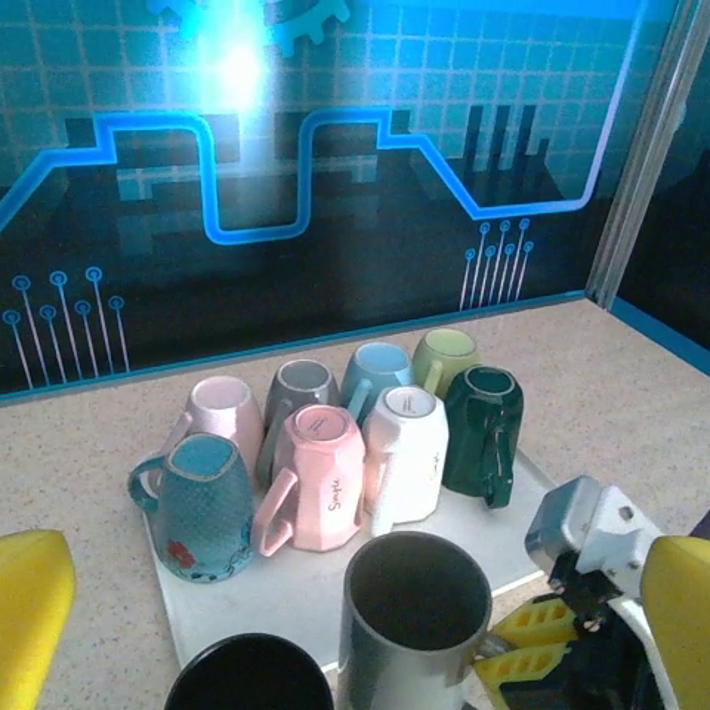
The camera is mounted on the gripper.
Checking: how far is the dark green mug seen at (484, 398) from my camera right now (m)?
0.520
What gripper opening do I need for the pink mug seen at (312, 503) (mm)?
74
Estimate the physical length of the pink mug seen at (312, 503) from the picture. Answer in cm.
12.4
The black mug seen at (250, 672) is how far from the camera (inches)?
13.4
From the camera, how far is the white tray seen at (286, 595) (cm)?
46.3
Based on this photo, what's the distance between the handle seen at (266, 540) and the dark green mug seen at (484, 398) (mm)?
227
